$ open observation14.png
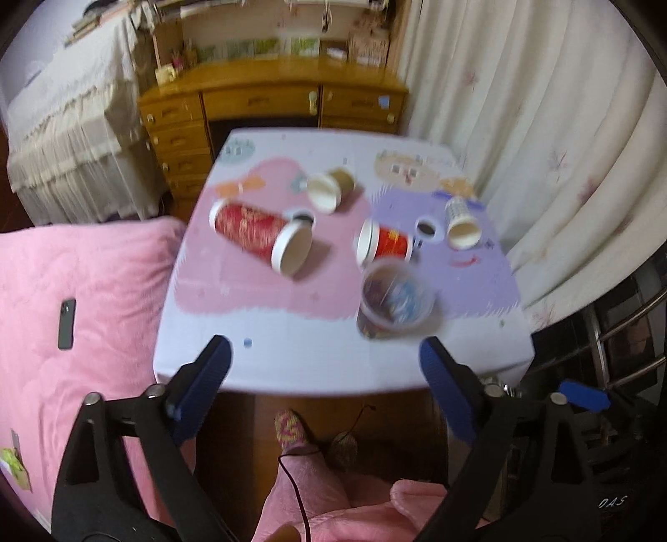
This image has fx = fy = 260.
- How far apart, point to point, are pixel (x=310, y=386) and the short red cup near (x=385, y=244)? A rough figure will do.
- 24 centimeters.
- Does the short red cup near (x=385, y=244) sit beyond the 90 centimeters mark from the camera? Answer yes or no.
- No.
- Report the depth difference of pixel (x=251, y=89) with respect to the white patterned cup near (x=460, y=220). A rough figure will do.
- 43 centimeters.
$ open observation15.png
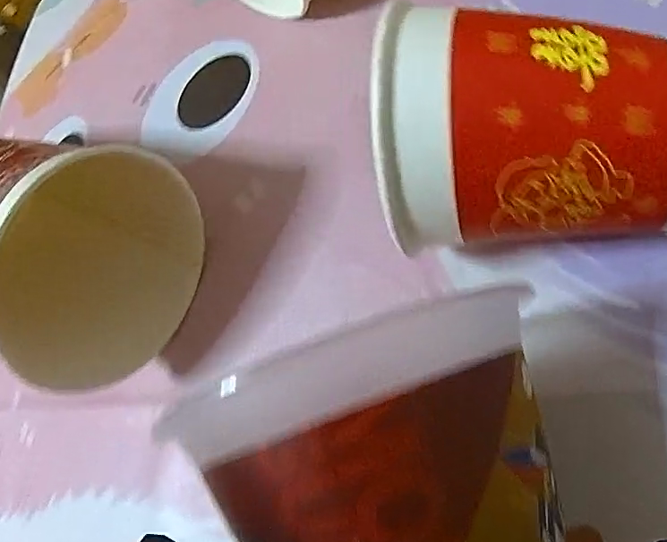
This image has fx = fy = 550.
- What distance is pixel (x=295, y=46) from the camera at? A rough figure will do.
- 27 centimeters.
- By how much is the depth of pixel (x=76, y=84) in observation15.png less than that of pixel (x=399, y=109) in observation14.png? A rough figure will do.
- 61 centimeters.
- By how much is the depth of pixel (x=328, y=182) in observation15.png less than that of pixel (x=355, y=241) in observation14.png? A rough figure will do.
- 25 centimeters.
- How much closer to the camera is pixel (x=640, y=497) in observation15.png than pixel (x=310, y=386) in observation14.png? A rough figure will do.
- 19 centimeters.
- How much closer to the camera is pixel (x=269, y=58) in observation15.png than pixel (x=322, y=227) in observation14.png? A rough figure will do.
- 22 centimeters.
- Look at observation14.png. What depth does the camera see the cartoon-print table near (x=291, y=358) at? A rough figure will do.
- 36 centimeters.
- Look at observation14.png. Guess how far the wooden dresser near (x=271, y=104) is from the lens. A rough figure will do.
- 95 centimeters.
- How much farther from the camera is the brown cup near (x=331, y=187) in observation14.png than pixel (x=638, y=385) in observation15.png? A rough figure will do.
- 32 centimeters.
